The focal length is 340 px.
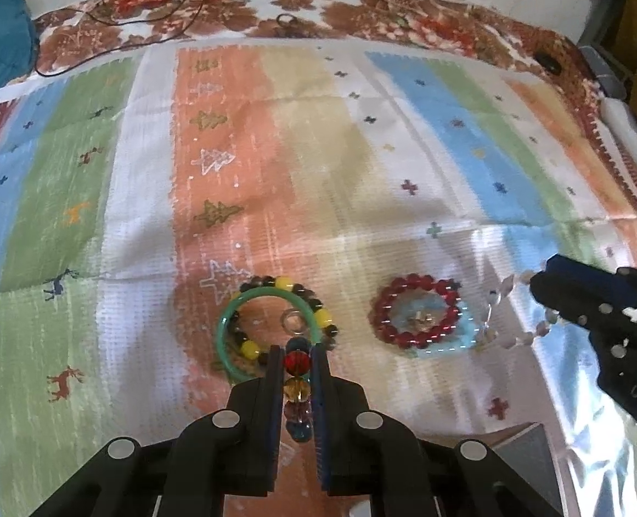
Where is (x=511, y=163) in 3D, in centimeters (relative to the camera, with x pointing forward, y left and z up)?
(41.0, -27.4, 13.7)

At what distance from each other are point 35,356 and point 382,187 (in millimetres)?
346

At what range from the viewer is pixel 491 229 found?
0.319 meters

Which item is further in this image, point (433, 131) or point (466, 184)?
point (433, 131)

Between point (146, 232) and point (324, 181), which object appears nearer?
point (146, 232)

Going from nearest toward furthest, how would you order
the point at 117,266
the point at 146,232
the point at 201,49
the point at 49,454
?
the point at 49,454
the point at 117,266
the point at 146,232
the point at 201,49

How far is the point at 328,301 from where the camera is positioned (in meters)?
0.261

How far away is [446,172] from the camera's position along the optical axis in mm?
358

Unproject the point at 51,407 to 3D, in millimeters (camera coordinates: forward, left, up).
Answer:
(169, 193, -107)

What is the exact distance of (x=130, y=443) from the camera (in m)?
0.059

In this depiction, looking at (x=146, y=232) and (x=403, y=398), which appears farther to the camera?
(x=146, y=232)

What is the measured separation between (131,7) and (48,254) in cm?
62.0

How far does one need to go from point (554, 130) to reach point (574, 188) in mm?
180

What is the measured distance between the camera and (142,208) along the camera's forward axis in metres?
0.271

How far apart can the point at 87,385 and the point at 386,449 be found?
0.725 feet

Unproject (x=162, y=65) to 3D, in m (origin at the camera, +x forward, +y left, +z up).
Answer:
(0.394, 0.220, 0.285)

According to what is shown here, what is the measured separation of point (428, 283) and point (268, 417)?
0.222 metres

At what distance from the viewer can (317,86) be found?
412 mm

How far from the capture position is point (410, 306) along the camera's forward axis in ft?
0.872

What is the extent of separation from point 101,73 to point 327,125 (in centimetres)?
36.0

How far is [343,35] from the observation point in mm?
540

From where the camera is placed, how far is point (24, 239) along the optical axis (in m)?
0.231

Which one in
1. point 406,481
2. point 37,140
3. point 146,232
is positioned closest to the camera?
point 406,481
